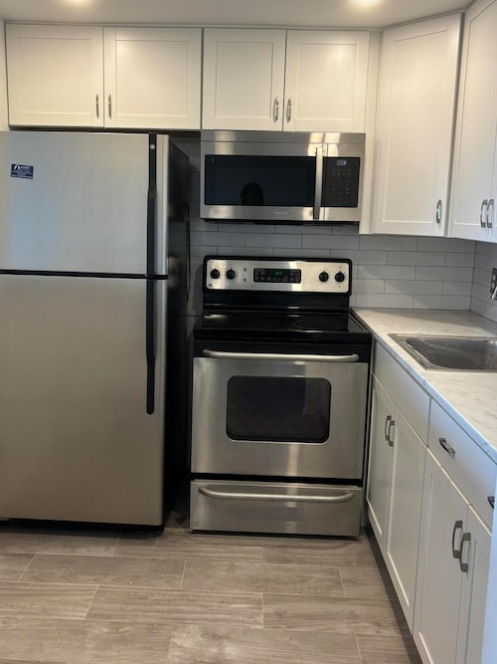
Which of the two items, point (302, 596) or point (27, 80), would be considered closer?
point (302, 596)

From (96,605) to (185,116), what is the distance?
2087 mm

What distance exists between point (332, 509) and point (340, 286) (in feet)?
3.61

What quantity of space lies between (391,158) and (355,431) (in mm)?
1250

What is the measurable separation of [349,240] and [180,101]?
111 centimetres

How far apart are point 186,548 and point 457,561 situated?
4.49ft

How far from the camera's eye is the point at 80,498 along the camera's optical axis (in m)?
2.58

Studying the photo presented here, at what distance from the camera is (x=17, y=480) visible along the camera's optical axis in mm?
2558

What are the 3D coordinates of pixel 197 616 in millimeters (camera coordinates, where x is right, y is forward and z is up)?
(-183, 2145, -1009)

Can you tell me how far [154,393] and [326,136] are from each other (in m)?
1.39

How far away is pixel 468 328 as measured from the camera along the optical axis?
8.83 feet

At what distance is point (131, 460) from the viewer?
8.35 ft

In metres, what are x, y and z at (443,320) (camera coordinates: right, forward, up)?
(0.92, 2.88, 0.06)

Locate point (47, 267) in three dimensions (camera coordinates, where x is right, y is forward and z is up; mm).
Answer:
(-827, 2418, 266)

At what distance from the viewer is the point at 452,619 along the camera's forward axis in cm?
154

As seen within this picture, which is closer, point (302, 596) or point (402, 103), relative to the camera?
point (302, 596)

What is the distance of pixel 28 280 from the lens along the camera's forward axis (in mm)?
2428

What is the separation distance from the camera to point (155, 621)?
211 cm

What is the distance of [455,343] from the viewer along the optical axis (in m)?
2.50

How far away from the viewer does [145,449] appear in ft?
8.32

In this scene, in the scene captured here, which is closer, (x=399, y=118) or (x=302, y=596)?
(x=302, y=596)
